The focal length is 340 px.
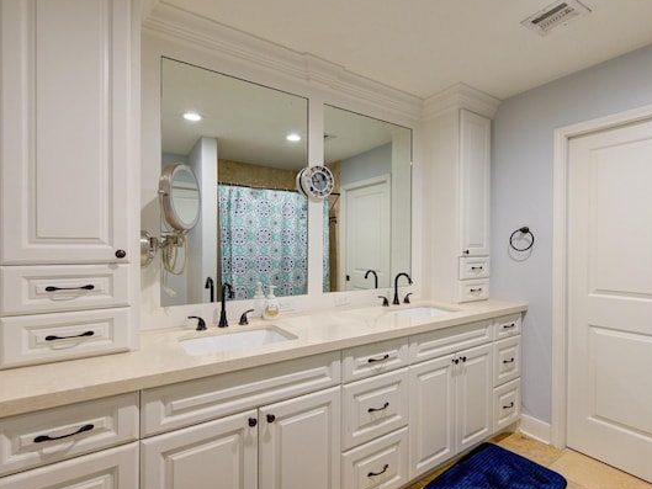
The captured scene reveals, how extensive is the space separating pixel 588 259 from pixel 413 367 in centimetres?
143

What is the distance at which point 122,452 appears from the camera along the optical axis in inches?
41.1

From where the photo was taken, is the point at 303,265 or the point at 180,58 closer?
the point at 180,58

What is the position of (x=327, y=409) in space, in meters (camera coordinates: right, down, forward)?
(0.00, 0.73, 1.49)

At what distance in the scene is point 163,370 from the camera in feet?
3.61

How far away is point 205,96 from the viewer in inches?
72.1

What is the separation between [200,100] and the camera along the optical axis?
1818mm

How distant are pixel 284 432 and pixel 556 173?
236 cm

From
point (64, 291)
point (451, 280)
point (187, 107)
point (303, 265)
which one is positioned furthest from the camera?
point (451, 280)

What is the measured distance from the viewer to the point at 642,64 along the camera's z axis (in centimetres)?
205

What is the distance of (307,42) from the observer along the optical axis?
75.5 inches

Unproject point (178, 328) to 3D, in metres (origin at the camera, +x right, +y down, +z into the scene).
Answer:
(-0.76, 0.43, 1.70)

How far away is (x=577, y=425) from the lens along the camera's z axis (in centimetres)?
232

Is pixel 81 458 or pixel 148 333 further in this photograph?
pixel 148 333

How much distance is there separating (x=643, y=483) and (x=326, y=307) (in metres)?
2.07

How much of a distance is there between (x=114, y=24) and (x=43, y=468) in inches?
59.1

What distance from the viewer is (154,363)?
1158mm

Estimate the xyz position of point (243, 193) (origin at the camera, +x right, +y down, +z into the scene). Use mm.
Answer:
(-494, -301, 2003)

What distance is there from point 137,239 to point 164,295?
465mm

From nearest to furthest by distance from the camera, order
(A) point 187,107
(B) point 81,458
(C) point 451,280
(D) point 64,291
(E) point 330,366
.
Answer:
1. (B) point 81,458
2. (D) point 64,291
3. (E) point 330,366
4. (A) point 187,107
5. (C) point 451,280

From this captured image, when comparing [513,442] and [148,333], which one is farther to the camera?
[513,442]

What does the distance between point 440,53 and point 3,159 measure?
2176mm

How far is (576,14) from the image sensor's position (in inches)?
68.7
